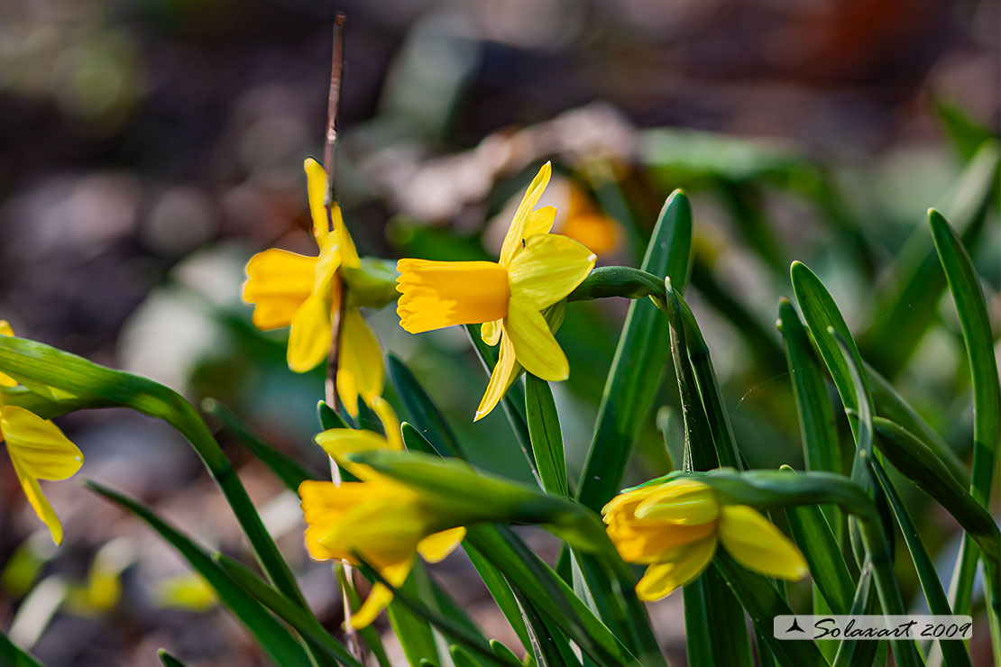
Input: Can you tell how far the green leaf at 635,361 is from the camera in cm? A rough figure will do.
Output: 24 centimeters
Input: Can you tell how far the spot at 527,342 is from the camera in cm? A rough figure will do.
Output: 19 centimeters
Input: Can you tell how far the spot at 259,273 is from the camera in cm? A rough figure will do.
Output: 24 centimeters
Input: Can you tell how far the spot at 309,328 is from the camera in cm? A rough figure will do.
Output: 22 centimeters
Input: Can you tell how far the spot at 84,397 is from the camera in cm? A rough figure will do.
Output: 20 centimeters
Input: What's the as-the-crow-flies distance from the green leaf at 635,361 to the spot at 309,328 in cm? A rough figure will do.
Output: 7 centimeters
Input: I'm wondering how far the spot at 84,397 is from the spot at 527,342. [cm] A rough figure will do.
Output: 8 centimeters
